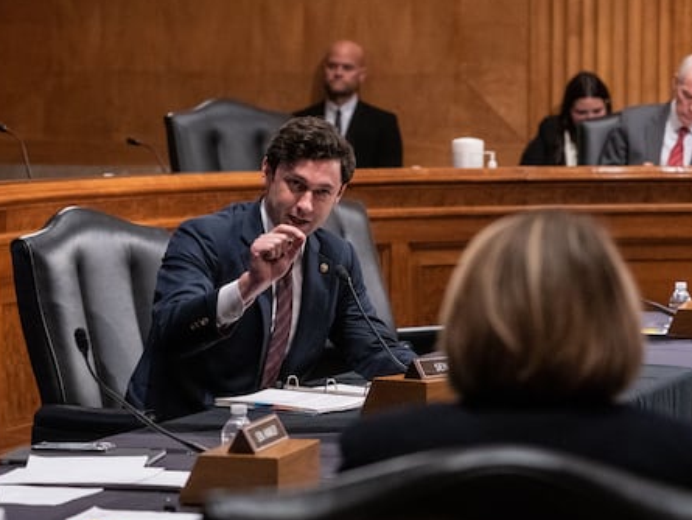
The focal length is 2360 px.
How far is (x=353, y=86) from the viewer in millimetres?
11915

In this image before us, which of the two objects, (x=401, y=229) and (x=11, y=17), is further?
(x=11, y=17)

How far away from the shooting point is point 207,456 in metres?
3.56

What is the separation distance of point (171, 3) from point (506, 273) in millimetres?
10379

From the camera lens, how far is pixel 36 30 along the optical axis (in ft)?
42.7

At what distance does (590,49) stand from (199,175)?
4.00 m

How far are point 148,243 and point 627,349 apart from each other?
11.2 feet

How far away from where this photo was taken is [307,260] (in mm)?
5794

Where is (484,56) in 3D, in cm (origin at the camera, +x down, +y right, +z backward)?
(-106, 72, -1235)

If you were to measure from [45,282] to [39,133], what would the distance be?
7.72m

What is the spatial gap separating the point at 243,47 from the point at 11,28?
1.37 m

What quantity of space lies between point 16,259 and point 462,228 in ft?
14.1

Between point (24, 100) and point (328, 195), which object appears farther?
point (24, 100)

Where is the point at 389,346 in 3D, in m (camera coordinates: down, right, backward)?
(0.21, 0.11, -5.87)

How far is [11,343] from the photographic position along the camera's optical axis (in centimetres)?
777

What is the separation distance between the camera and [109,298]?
5.65 m

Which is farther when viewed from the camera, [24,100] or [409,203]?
[24,100]

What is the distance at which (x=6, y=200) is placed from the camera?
7565 mm

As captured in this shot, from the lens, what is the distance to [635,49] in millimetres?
12131

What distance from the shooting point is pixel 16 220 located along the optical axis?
7.72 metres

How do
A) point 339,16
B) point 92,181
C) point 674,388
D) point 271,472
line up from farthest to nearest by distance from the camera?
point 339,16, point 92,181, point 674,388, point 271,472

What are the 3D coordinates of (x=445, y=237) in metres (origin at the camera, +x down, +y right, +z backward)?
(-0.09, 0.40, -9.46)

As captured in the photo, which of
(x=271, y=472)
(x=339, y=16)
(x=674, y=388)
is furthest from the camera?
(x=339, y=16)
